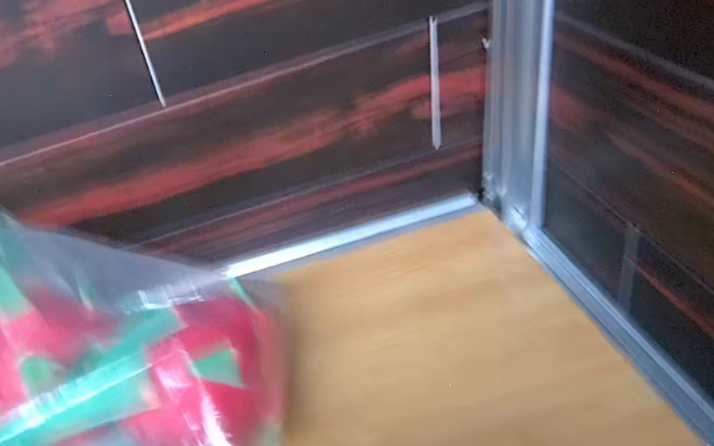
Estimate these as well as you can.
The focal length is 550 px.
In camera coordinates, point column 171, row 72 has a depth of 41cm.
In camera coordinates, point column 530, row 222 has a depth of 49cm.
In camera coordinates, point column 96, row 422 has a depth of 26cm.
